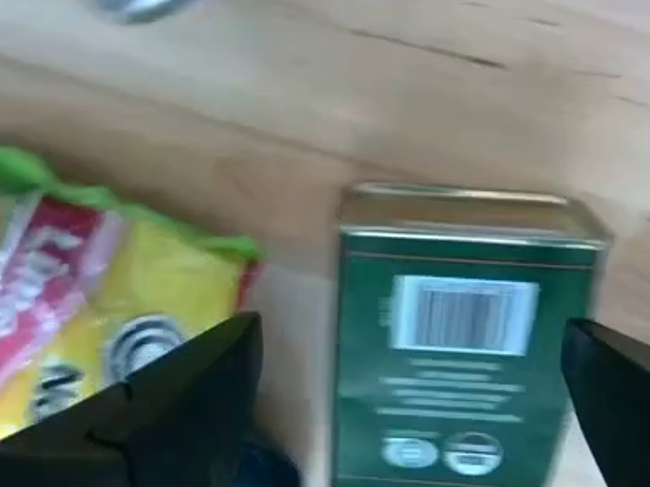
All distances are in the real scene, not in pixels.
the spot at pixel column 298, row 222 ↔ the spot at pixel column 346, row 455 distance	0.063 meters
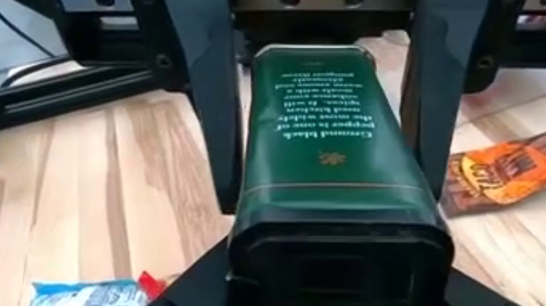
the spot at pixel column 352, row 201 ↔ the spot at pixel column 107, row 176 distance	0.496 meters
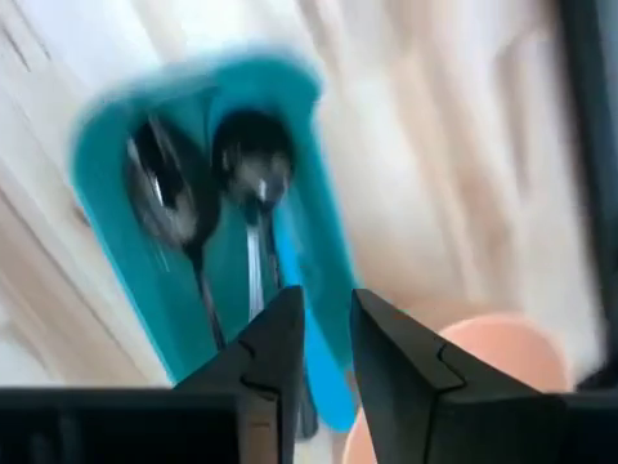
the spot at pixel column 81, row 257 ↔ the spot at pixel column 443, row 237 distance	0.221 meters
